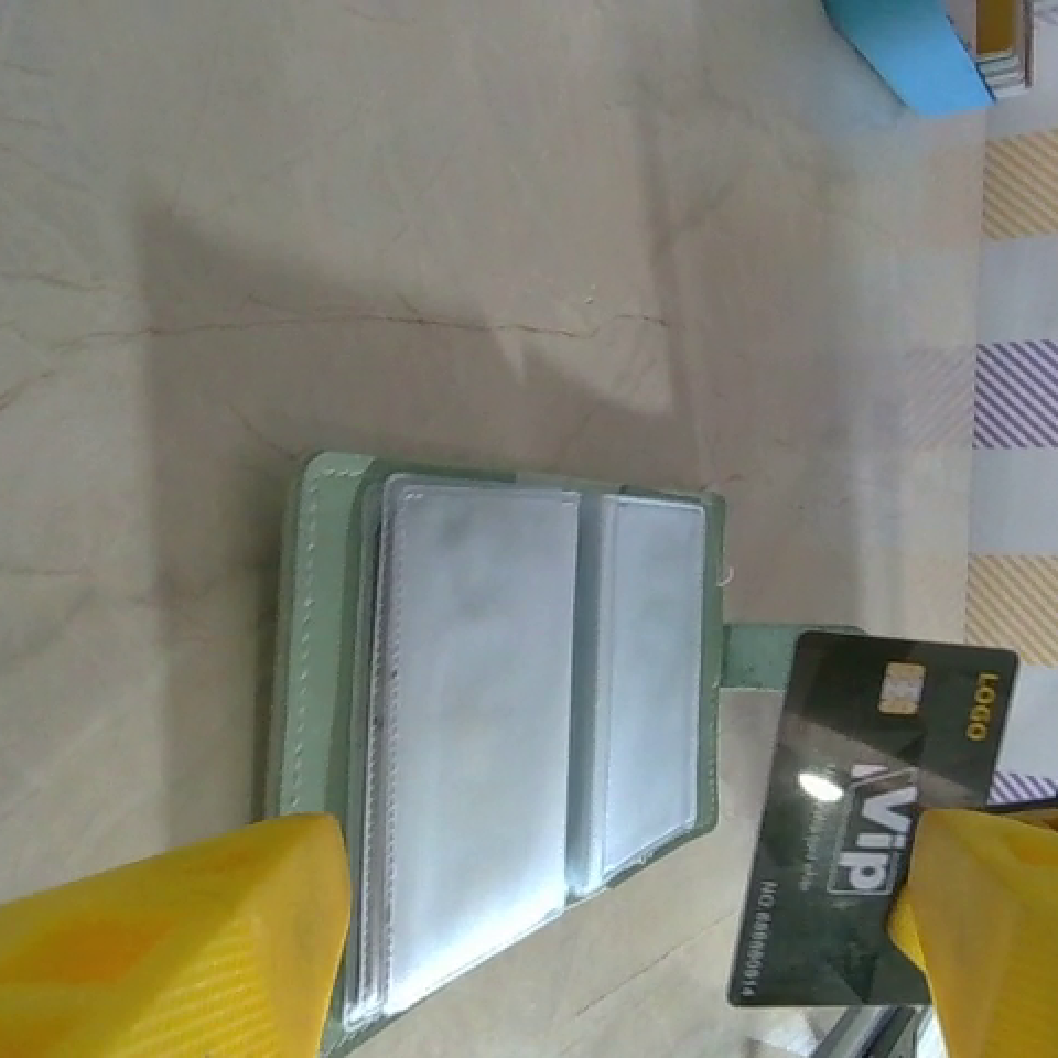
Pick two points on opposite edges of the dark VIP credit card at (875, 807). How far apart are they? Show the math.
Physical span ≈ 8.3 cm
Opposite edges: (836, 1004), (909, 643)
Span in the image = √((909 − 836)² + (1004 − 643)²) = 368 px
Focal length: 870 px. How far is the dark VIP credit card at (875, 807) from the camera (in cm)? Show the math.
Depth = focal length × physical span / span in the image = 870 × 8.3 / 368 = 19.6 cm
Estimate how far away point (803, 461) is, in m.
0.348
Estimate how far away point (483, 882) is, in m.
0.172
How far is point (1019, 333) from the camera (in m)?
0.721
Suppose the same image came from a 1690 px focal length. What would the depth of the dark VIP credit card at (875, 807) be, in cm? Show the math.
Depth = focal length × physical span / span in the image = 1690 × 8.3 / 368 = 38.1 cm
